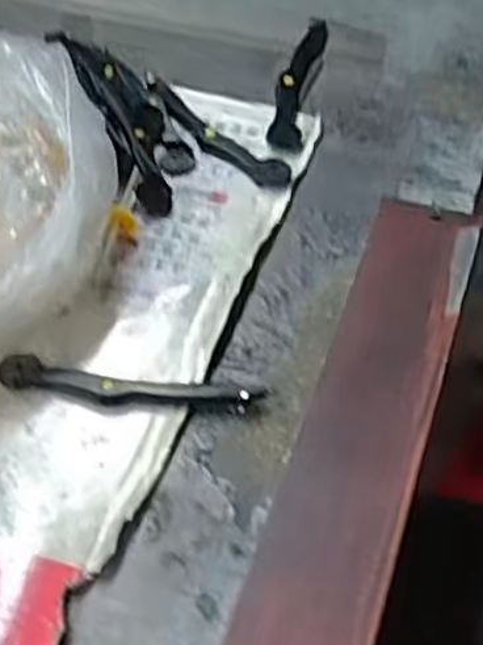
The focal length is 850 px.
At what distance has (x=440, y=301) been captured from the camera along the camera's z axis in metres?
0.384

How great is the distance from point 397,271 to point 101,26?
0.240 m

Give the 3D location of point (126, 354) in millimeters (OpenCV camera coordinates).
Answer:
(-50, 14, 367)

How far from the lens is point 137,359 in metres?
0.365

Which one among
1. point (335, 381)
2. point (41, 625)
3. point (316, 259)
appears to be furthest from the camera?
point (316, 259)

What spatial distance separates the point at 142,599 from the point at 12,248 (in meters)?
0.146

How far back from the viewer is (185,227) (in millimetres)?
412

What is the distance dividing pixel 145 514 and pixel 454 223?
0.203 meters

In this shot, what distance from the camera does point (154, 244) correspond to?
1.330 ft

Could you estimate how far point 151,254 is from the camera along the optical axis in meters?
0.402

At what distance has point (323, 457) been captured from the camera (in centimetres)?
33.8

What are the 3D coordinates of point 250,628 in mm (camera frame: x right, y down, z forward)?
(3, 108, 292)

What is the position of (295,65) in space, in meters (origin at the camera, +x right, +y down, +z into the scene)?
(0.029, -0.142, 0.497)

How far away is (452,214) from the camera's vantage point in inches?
16.46

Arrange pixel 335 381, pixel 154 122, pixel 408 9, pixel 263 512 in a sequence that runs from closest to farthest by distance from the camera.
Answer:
pixel 263 512 < pixel 335 381 < pixel 154 122 < pixel 408 9

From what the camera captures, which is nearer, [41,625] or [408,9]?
[41,625]

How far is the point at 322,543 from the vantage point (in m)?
0.315

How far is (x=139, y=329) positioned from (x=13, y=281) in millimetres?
65

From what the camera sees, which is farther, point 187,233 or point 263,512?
point 187,233

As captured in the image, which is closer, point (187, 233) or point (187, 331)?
point (187, 331)

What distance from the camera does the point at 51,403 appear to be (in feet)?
1.135

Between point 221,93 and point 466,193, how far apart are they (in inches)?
5.54

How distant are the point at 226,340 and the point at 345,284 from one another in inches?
2.46
